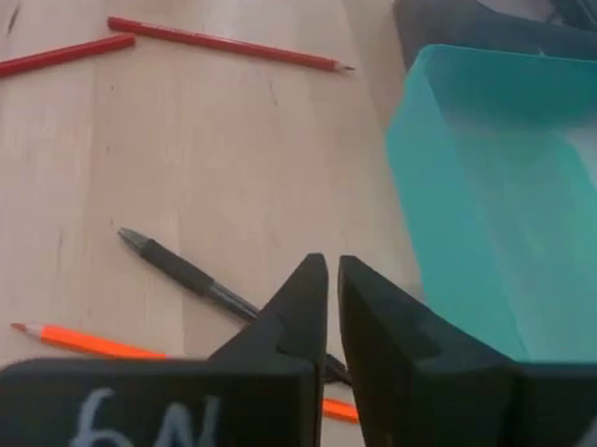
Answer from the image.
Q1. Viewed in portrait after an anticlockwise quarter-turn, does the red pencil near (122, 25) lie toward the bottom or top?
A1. bottom

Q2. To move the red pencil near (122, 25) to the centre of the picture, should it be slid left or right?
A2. right

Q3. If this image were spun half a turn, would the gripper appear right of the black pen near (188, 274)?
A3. no

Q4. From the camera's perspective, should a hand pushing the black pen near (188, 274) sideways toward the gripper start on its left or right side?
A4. left

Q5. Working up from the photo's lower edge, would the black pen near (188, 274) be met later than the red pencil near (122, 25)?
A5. no

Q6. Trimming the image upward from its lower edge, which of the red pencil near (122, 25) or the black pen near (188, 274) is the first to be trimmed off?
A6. the black pen

